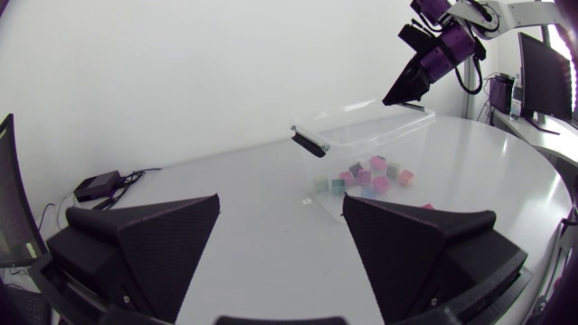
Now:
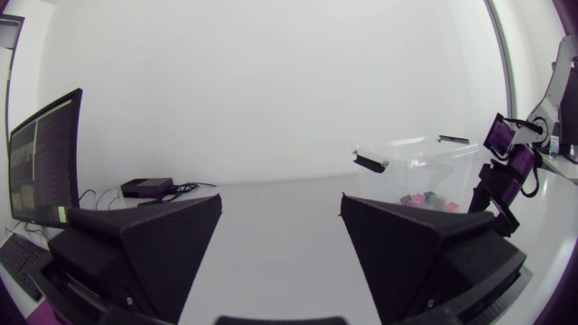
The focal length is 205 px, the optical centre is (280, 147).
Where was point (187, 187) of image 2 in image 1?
[134, 176]
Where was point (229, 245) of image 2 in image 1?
hidden
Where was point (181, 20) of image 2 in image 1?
[105, 0]
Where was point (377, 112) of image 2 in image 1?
[319, 70]
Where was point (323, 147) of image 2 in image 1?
[264, 112]
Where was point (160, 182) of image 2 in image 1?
[107, 179]
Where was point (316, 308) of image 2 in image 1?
[273, 303]
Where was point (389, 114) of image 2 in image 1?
[333, 71]
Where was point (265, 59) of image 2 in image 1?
[192, 26]
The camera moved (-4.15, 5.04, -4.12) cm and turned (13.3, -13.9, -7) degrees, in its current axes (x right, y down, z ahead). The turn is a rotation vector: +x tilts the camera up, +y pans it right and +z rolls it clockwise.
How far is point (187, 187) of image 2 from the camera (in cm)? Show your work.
Match in image 1: (134, 176)
Lens distortion: too large to triangulate
Estimated depth ~ 80.1 cm
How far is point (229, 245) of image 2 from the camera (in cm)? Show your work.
Match in image 1: hidden, so can't triangulate
Estimated depth ~ 39.8 cm
